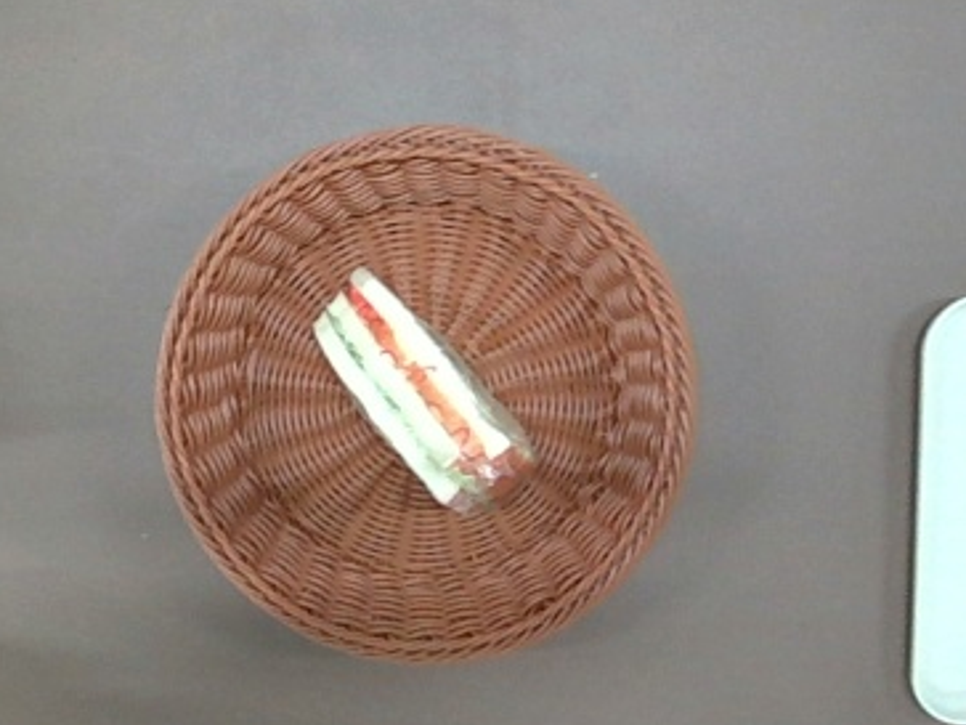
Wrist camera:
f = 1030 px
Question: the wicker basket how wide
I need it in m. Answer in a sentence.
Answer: The span of the wicker basket from edge to edge is 0.291 m.

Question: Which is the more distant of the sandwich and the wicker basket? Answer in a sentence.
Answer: Seen from the camera, of the sandwich and the wicker basket the further one is the wicker basket.

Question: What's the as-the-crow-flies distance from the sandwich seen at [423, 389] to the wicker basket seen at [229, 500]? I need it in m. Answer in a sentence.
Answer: The real-world distance between the sandwich and the wicker basket is approximately 0.149 m.

